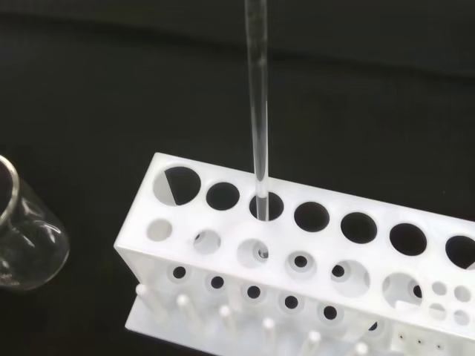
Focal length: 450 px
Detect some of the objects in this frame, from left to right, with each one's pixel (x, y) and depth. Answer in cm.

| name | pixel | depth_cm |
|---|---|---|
| glass beaker | [34, 245] | 31.8 |
| white test tube rack | [173, 228] | 27.4 |

